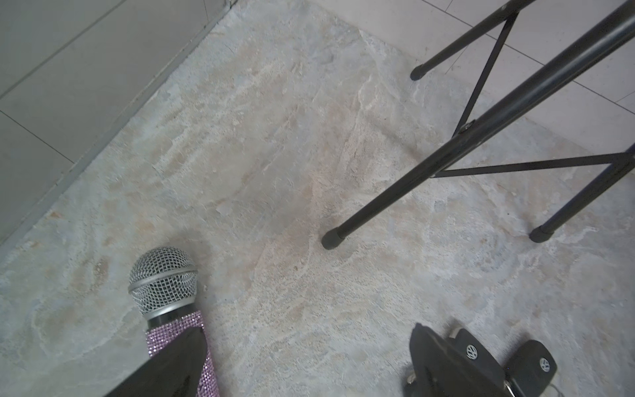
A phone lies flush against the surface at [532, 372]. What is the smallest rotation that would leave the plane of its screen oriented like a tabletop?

4 degrees

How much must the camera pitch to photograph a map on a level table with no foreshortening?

26 degrees

